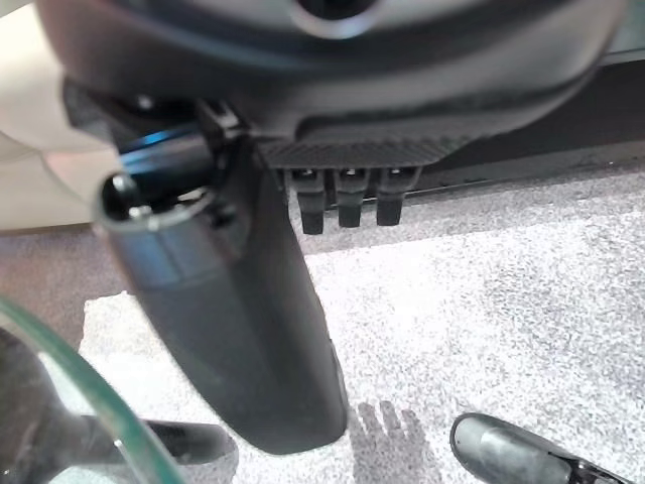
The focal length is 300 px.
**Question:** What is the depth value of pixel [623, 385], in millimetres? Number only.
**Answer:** 339

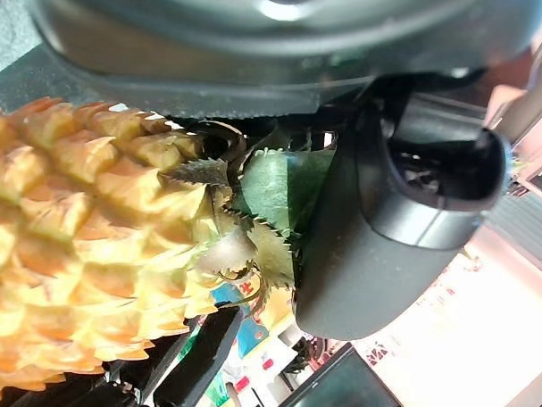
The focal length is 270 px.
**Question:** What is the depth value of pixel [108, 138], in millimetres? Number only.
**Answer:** 90

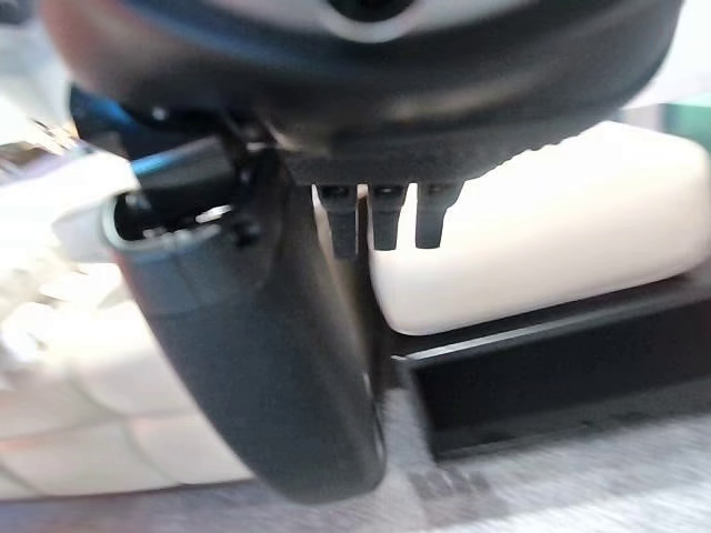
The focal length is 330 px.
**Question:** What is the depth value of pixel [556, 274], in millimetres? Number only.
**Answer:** 347

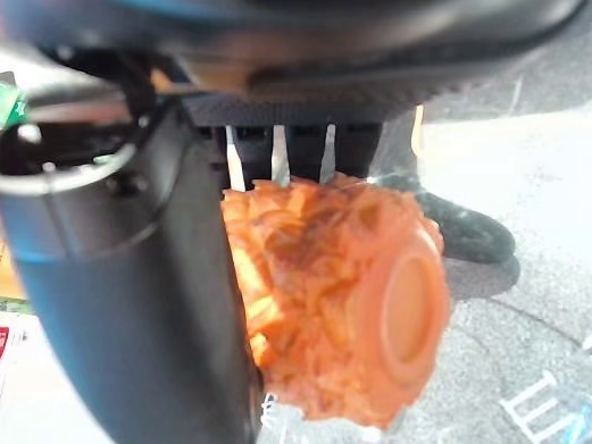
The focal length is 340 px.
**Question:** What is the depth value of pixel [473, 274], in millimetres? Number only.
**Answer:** 173

